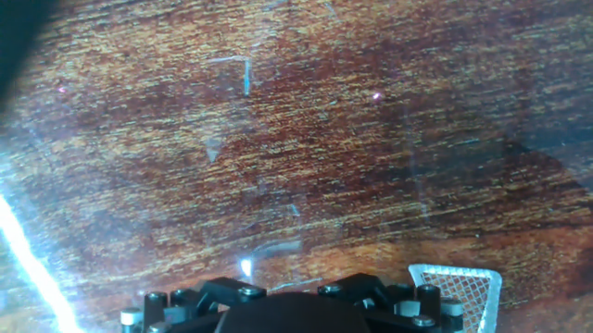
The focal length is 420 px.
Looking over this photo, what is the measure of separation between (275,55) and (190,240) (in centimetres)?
12.4

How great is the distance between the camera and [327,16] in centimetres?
20.9

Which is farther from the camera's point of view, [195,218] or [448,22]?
[195,218]

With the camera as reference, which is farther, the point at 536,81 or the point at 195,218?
the point at 195,218

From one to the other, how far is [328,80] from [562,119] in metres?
0.131

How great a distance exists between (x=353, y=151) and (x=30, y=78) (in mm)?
175

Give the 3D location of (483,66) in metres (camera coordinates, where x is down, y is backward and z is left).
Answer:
(-0.050, -0.219, -0.096)

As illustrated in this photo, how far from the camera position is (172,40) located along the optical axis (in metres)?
0.212

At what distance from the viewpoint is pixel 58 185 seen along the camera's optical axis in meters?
0.242

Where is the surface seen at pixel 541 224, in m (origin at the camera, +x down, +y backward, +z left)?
(0.038, -0.256, -0.147)

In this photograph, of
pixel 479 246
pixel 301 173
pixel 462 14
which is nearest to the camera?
pixel 462 14

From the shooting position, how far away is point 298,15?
0.684 feet

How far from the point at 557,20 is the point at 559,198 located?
0.103m

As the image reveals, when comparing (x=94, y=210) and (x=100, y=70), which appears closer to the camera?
(x=100, y=70)

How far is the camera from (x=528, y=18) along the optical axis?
8.30 inches

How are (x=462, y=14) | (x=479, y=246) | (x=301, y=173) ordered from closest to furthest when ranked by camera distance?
1. (x=462, y=14)
2. (x=301, y=173)
3. (x=479, y=246)

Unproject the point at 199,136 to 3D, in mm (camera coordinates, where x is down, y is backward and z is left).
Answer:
(-14, -232, 55)

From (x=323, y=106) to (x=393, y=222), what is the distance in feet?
0.278

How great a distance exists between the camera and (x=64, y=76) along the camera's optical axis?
218 millimetres

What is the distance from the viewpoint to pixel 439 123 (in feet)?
0.757

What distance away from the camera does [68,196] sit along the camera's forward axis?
0.801 ft

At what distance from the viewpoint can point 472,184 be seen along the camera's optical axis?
24.5 cm

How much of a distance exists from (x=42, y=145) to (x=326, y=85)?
0.525ft
